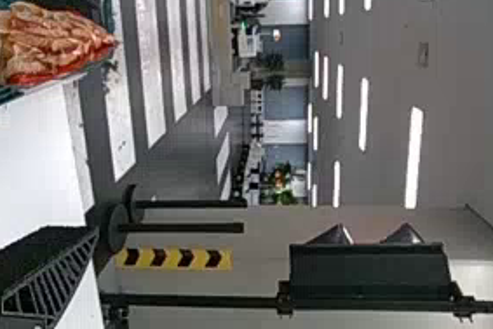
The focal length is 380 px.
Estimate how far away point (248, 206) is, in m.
3.214
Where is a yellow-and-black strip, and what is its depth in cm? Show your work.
Pixel: (136, 258)
Edge pixels: (115, 258), (230, 260)
Size in pixels = sqrt((230 - 115)^2 + (260 - 258)^2) = 115 px
Physical size ≈ 78.7 cm
Depth = focal length * physical size / size in pixels = 380 * 78.7 / 115 = 260.1 cm
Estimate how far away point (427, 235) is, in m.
2.680
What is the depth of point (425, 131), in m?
3.927
